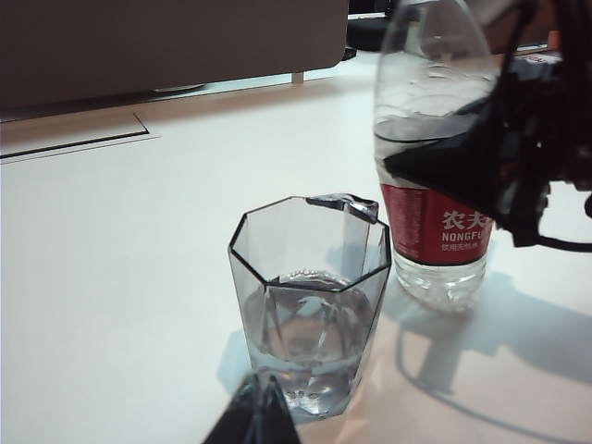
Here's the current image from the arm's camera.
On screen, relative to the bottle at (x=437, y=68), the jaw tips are lower.
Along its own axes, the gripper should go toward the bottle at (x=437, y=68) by 3 inches right and 2 inches up.
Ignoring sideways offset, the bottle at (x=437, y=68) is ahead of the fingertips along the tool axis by 7 inches.
